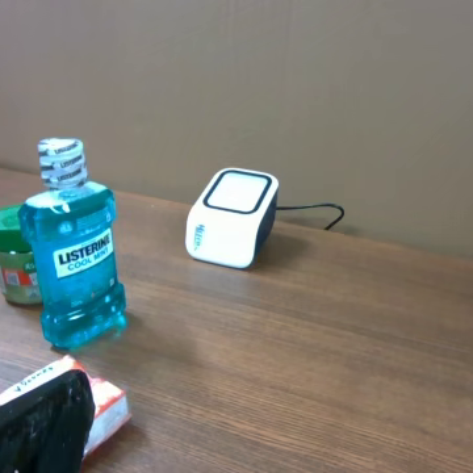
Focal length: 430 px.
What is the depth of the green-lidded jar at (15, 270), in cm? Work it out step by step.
Actual size: about 9.3 cm
Opposite edges: (1, 210), (24, 304)
Apparent size = sqrt((24 - 1)^2 + (304 - 210)^2) = 97 px
Distance = focal length * actual size / apparent size = 430 * 9.3 / 97 = 41.2 cm
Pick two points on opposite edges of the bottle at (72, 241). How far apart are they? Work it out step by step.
Actual size: about 17.2 cm
Opposite edges: (52, 139), (92, 338)
Apparent size = sqrt((92 - 52)^2 + (338 - 139)^2) = 203 px
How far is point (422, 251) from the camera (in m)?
0.619
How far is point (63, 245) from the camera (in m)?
0.330
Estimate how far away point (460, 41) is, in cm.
53.0
